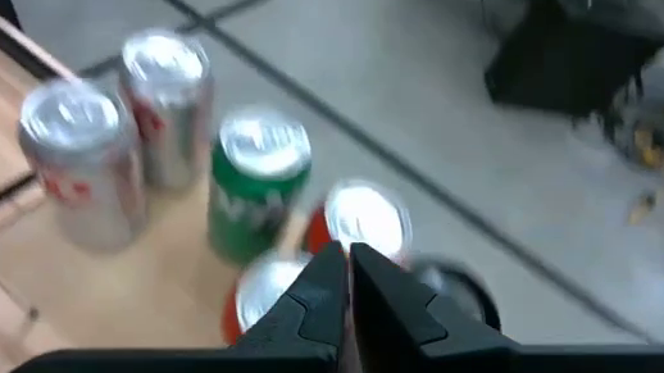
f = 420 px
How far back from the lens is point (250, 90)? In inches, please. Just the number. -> 72.9
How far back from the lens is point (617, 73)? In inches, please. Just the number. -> 81.8
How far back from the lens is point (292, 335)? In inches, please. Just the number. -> 2.4
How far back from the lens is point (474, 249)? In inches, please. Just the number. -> 66.5
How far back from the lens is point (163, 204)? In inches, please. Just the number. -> 13.7
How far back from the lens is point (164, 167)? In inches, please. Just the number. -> 12.7
